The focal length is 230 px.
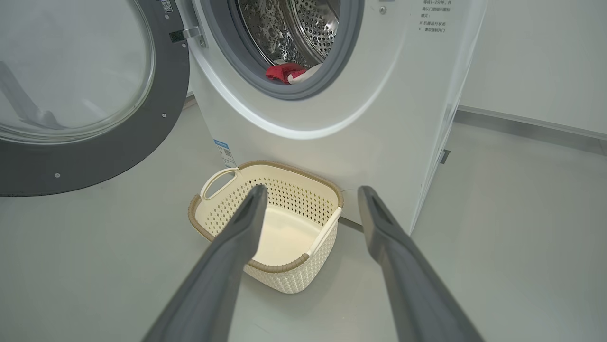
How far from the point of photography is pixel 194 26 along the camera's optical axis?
45.1 centimetres

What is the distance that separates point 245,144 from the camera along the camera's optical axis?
0.593 meters

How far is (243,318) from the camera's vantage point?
41.7 cm

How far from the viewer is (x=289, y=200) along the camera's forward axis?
57.7 cm

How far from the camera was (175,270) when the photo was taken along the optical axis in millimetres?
514

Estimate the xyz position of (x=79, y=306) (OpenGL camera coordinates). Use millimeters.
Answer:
(-468, -247, -462)

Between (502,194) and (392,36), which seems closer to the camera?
(392,36)

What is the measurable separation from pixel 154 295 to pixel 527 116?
1.123 m

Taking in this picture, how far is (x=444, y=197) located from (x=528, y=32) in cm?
52.3

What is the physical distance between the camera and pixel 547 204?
52.6cm

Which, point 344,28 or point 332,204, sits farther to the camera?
point 332,204

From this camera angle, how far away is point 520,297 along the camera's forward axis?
0.387 meters

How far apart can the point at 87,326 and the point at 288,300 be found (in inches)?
15.54

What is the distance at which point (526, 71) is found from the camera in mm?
644

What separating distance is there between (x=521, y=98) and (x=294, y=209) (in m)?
0.770

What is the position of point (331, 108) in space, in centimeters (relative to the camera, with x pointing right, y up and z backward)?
(5.0, 14.2, -41.0)

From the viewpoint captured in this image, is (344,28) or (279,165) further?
(279,165)

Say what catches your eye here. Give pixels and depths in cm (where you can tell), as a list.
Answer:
- grey gasket [342, 53]: 34.2 cm
- clothes [284, 72]: 48.2 cm
- washing machine [380, 119]: 35.5 cm
- steel drum [294, 23]
